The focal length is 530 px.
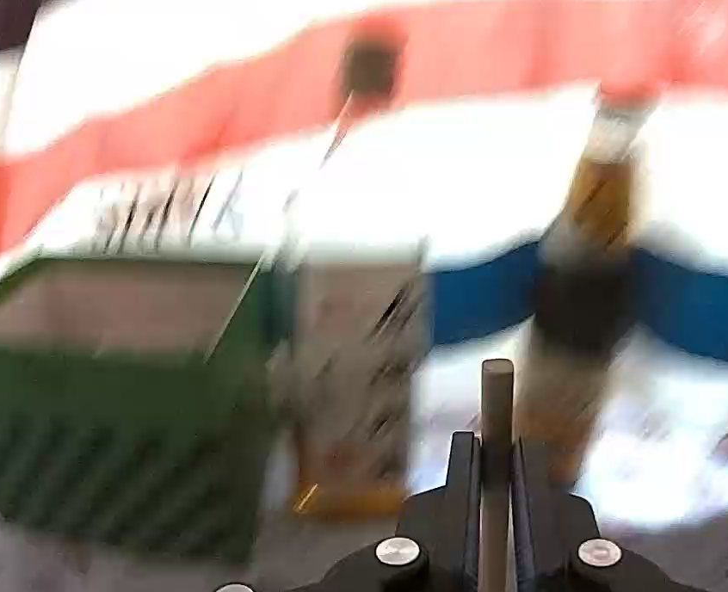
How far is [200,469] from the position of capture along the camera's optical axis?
0.757 ft

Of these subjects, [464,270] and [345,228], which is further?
[464,270]

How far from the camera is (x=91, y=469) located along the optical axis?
234mm

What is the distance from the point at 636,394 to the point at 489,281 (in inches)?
4.34

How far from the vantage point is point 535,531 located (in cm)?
7.8

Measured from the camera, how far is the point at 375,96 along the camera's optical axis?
0.223 m

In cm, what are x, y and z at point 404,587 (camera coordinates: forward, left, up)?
(7.0, -0.4, -4.3)

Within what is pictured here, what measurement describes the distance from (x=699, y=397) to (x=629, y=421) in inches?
5.70

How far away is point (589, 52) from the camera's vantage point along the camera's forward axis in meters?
0.240

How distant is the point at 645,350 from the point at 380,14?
0.753ft

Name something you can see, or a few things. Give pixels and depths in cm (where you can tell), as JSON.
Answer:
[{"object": "pale-labelled bottle", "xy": [354, 376], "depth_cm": 25.4}, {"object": "chopstick", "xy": [496, 428]}, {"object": "green box", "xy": [105, 402], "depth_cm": 21.8}, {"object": "dark bottle", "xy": [583, 307], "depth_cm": 26.6}, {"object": "bench", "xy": [707, 496], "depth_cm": 28.7}]

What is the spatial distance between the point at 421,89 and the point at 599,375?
186 mm

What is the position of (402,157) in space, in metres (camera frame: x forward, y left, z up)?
(0.262, -0.018, 0.070)

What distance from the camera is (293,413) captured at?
0.887 feet

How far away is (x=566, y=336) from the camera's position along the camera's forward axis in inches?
10.72

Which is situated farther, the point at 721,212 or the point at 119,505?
the point at 119,505

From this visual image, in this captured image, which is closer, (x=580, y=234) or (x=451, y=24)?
(x=451, y=24)

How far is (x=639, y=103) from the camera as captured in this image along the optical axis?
23.7 cm
